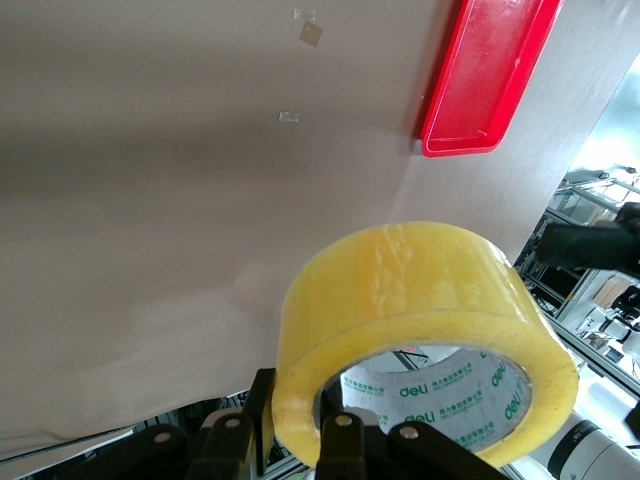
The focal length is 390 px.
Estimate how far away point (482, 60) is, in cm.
74.7
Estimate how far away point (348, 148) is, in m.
0.67
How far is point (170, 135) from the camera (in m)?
0.49
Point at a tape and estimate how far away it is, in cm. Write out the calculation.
Position in the image: (398, 285)
Edges: (279, 344), (559, 344)
Span in pixels = 559 − 279 = 280 px
Actual span ≈ 9.7 cm
Distance from the camera = focal length × actual span / span in pixels = 390 × 9.7 / 280 = 13.5 cm
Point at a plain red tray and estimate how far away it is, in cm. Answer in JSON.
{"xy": [498, 39], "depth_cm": 74.0}
